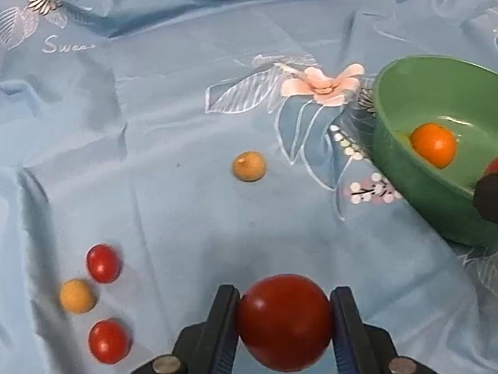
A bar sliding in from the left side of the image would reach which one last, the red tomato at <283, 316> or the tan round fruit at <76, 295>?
The red tomato.
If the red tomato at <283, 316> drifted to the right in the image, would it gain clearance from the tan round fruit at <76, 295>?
Yes.
